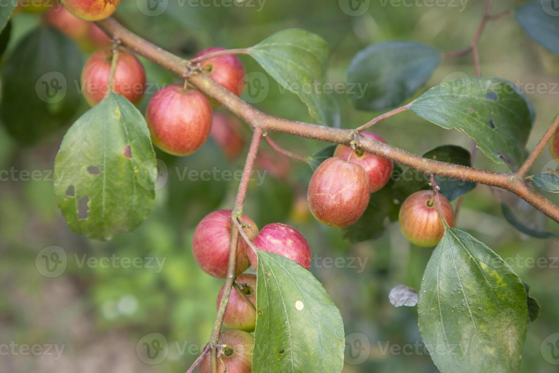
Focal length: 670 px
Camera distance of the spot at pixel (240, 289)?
Approximately 9.3 inches
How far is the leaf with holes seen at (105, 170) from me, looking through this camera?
Approximately 9.8 inches
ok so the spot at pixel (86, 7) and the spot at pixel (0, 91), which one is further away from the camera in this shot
The spot at pixel (0, 91)
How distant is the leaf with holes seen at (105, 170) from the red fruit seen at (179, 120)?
Approximately 1.3 inches
